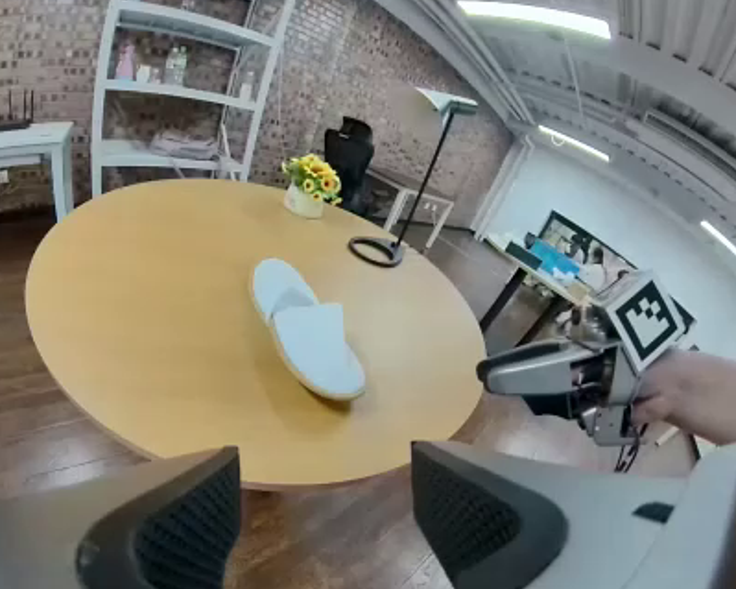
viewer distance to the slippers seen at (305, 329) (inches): 14.2
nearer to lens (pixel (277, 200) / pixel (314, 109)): pixel (277, 200)
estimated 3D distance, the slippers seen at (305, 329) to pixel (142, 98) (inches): 95.8
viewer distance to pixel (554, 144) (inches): 195.4
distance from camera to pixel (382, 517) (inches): 35.2
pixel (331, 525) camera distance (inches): 31.5
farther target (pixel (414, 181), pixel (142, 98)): pixel (414, 181)
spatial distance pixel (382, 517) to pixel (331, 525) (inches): 8.4
